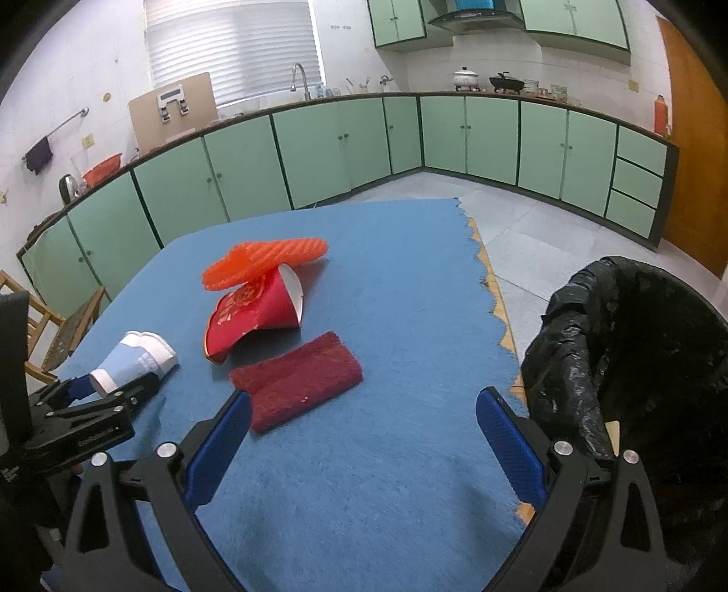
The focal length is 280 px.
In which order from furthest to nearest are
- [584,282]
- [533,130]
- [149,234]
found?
[533,130], [149,234], [584,282]

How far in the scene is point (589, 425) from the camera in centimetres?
10.5

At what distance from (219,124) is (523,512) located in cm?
180.5

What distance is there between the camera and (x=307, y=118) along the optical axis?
147.8 centimetres

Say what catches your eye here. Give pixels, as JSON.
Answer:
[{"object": "wooden door", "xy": [696, 150]}, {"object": "black-bagged trash bin", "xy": [637, 364]}]

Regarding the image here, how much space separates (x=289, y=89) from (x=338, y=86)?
1.639 ft

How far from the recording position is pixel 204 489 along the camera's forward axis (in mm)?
60

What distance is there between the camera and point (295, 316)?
0.205 metres

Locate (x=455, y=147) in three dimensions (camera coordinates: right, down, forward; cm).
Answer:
(76.7, -137.5, 199.5)

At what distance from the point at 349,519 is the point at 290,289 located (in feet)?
0.549

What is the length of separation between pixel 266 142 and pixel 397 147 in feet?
3.798

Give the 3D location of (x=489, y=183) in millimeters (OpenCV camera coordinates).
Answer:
(1019, -1033, 1959)

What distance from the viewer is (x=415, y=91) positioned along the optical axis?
2372 millimetres

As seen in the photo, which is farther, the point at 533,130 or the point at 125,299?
the point at 533,130

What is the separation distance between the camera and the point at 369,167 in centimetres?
198.7

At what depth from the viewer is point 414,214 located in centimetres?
35.7

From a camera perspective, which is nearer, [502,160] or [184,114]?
[184,114]

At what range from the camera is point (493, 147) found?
1.730 metres
